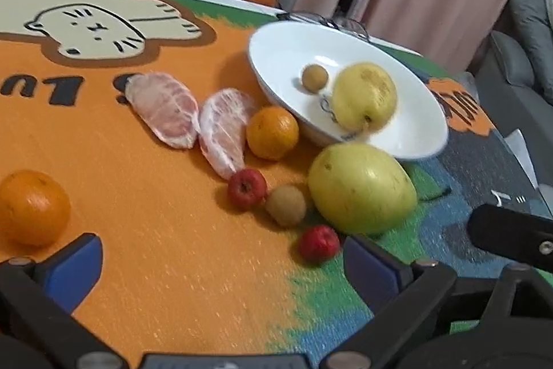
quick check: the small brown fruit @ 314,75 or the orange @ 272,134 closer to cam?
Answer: The orange.
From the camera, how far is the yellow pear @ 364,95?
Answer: 33.0 centimetres.
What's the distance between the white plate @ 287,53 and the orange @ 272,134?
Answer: 14.2 centimetres.
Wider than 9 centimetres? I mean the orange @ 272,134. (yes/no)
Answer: No.
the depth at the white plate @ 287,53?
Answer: 41.7 centimetres.
